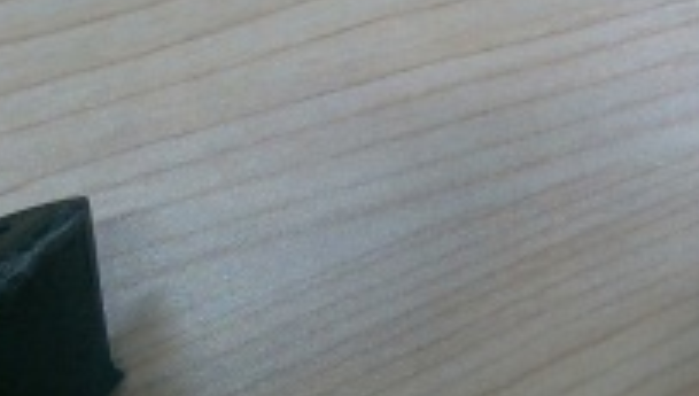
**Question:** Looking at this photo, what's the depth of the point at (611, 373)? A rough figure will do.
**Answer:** 12 centimeters

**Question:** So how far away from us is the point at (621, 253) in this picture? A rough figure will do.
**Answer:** 12 centimeters

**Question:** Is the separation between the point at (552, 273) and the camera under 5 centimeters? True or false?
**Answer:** false

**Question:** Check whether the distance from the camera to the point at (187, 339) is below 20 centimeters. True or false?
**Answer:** true

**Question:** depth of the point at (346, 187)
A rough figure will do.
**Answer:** 13 centimeters

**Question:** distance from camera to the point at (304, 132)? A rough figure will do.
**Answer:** 13 centimeters

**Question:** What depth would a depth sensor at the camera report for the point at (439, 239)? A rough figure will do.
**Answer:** 12 centimeters

